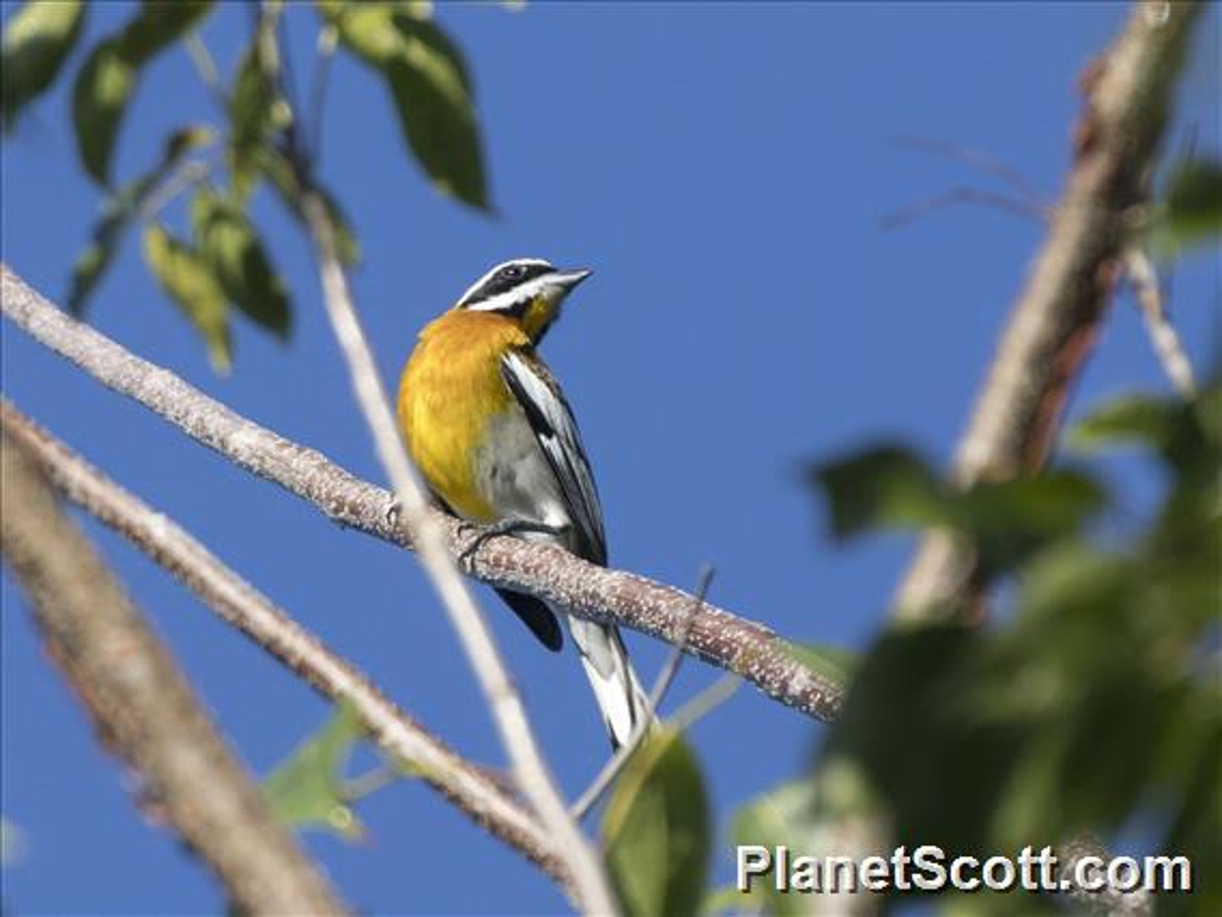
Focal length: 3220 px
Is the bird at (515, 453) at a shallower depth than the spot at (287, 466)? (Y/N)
N
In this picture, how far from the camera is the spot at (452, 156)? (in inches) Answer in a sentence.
Relative to the camera, the spot at (452, 156) sits at a depth of 19.9 in.
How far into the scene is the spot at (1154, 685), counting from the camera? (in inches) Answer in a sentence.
Along the camera's viewing axis, the spot at (1154, 685) is 16.5 in out.
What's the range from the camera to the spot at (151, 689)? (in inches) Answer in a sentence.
The distance from the camera to the spot at (151, 689) is 16.7 in.
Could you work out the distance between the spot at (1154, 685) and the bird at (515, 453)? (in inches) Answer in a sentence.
The actual distance between the spot at (1154, 685) and the bird at (515, 453) is close to 22.3 in.
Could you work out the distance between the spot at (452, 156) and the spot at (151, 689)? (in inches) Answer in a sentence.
The vector from the spot at (452, 156) to the spot at (151, 689) has a length of 4.7 in.
